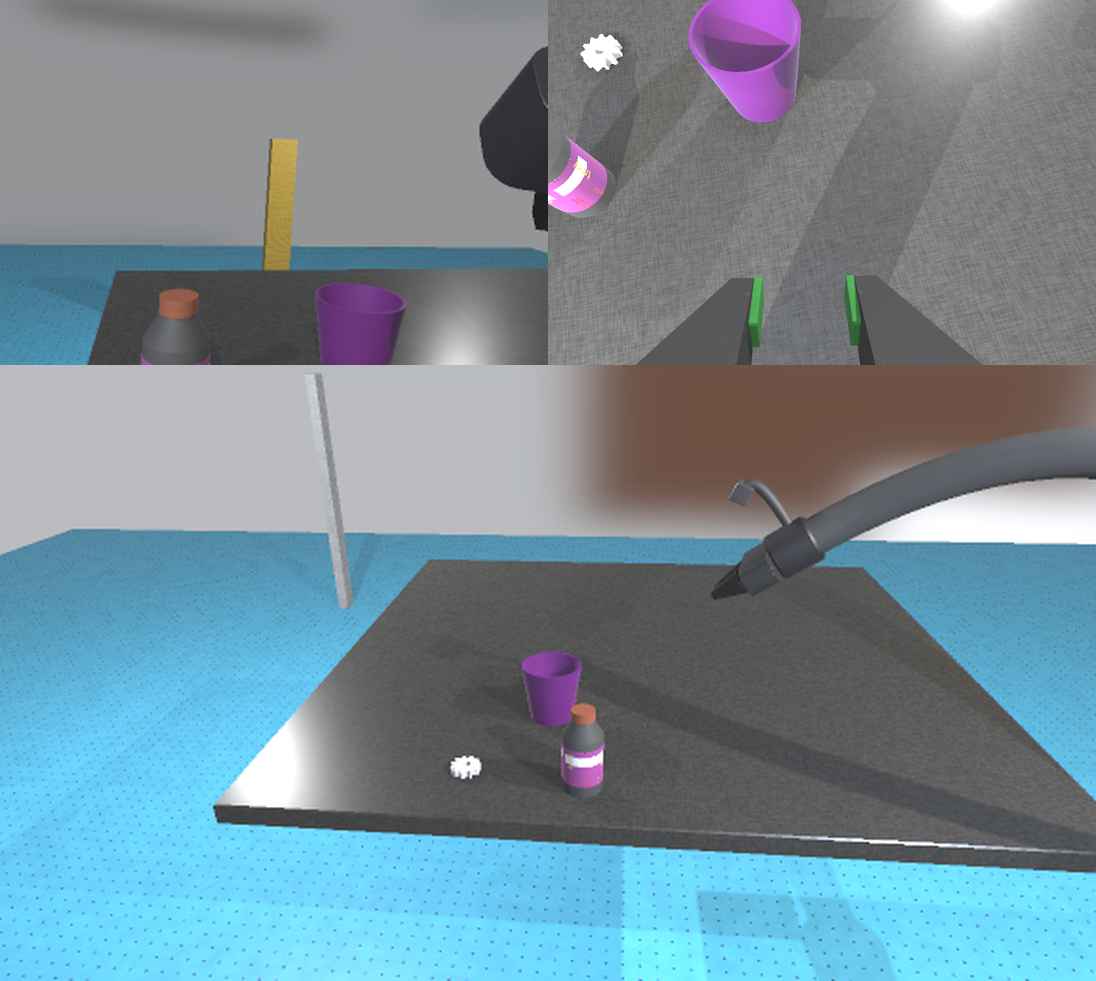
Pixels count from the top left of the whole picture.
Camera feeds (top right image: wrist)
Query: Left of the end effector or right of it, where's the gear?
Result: left
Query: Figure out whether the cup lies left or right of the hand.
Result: left
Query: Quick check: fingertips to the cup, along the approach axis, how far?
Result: 306 mm
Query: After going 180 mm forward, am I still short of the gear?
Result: yes
